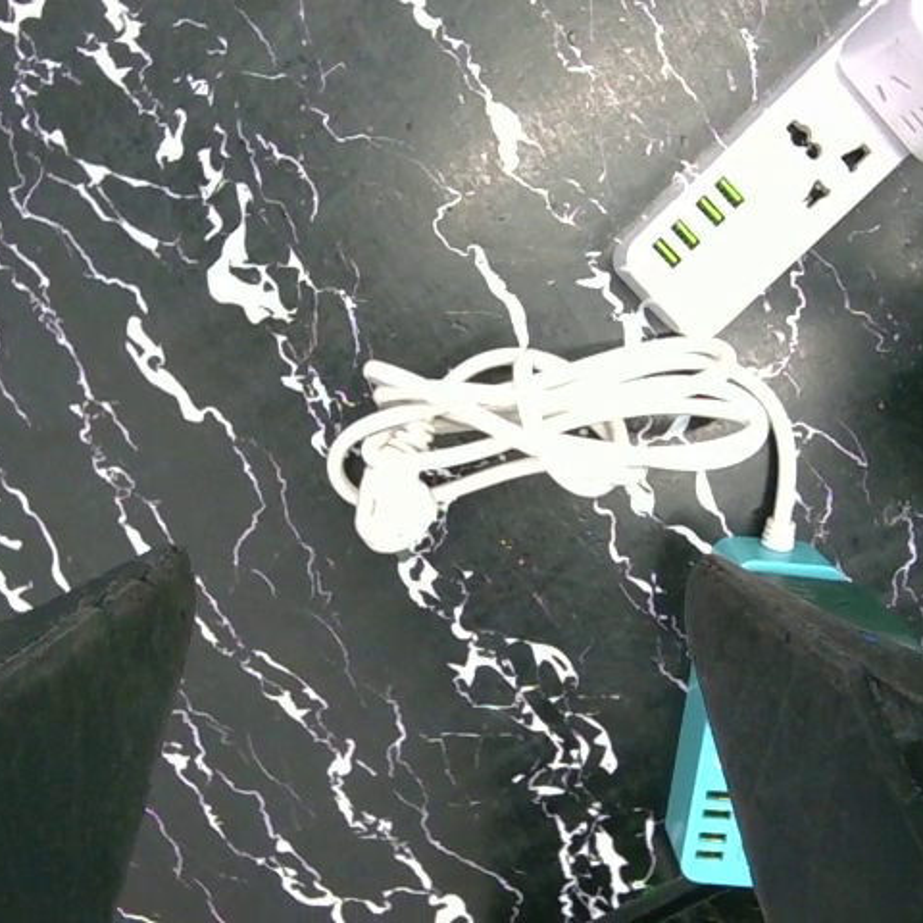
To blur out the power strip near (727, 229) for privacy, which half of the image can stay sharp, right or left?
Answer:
Left
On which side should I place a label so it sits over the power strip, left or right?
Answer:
Right
